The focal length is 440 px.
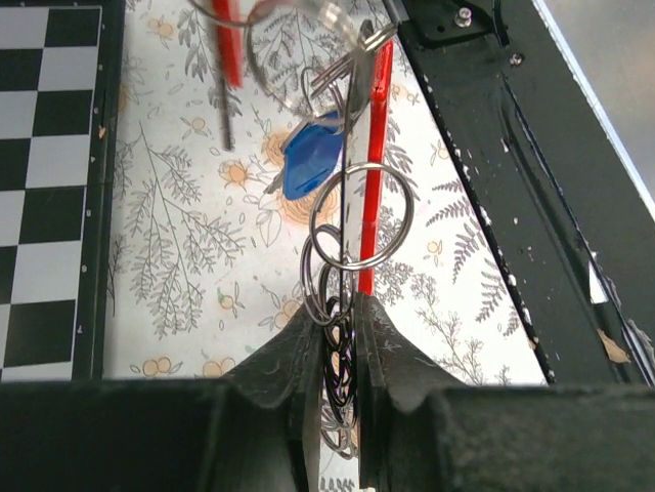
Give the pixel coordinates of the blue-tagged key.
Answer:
(309, 158)

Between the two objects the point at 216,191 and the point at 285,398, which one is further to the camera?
the point at 216,191

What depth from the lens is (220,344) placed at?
0.894 ft

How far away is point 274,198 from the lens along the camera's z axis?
0.304 m

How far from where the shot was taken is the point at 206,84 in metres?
0.331

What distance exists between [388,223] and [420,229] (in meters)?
0.022

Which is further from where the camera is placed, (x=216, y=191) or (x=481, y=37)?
(x=481, y=37)

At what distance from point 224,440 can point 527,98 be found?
0.358 m

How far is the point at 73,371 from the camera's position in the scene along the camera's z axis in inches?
9.71

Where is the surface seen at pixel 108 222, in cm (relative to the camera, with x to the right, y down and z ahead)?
(-13.2, -1.4, 27.4)

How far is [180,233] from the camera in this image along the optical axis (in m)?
0.294

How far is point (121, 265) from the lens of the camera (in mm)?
286

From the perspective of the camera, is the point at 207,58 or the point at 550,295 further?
the point at 207,58

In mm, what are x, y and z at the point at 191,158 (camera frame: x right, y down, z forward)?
(-94, -61, 311)

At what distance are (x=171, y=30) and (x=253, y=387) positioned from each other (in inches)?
13.77

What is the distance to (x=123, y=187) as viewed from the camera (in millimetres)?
304

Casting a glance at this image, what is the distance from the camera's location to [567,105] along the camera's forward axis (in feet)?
1.082

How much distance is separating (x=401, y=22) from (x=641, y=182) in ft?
0.729
